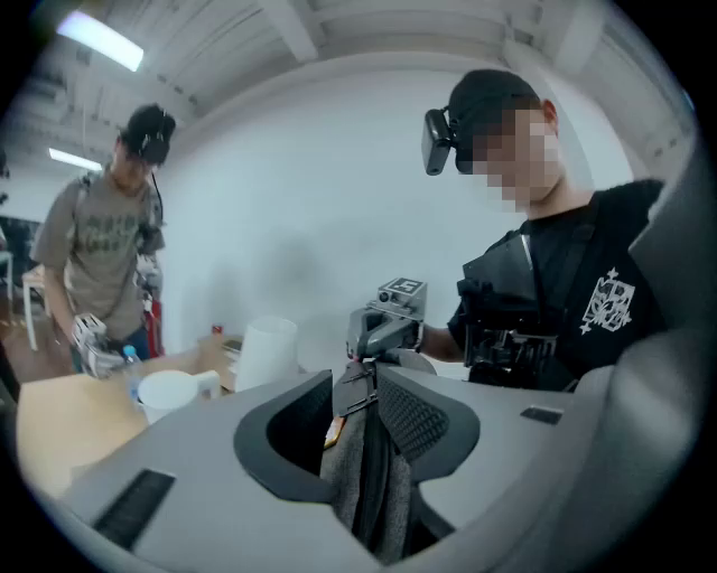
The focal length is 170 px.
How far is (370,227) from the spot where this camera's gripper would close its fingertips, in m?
0.624

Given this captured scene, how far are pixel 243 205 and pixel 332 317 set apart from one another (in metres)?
0.782

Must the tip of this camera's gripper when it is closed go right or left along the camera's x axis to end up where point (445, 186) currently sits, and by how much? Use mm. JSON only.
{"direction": "right", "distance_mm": 363}

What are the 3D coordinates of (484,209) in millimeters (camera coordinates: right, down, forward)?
(540, -321, 583)

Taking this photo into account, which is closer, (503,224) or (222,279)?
(503,224)

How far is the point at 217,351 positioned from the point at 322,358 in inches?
17.85

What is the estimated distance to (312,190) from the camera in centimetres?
70.6

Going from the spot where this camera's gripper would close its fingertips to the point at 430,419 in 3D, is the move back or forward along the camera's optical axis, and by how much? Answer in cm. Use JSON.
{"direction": "back", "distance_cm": 5.4}

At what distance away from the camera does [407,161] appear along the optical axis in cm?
62.9

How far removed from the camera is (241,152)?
0.796 meters

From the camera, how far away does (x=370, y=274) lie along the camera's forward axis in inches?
26.24

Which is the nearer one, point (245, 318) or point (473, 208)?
point (473, 208)

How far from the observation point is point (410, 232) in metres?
0.636

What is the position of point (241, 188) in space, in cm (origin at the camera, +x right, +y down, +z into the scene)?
(-66.7, -56.0, 78.5)

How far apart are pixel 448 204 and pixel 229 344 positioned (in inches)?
43.41

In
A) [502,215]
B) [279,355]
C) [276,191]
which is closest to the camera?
[279,355]

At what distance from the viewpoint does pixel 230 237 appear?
798 mm

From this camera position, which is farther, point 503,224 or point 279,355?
point 503,224

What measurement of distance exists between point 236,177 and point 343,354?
1.170 metres

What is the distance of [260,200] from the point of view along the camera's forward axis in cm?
75.9

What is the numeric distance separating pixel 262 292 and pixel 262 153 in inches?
31.94

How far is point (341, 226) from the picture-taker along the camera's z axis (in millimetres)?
683

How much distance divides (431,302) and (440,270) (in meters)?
0.133

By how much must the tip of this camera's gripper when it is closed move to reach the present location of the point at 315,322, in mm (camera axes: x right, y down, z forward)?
(-189, 110, 601)

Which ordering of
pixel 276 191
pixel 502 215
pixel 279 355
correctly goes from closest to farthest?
pixel 279 355
pixel 502 215
pixel 276 191

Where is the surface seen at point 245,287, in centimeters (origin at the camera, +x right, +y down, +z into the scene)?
(-57.1, 0.9, 77.8)

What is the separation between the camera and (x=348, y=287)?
68.2cm
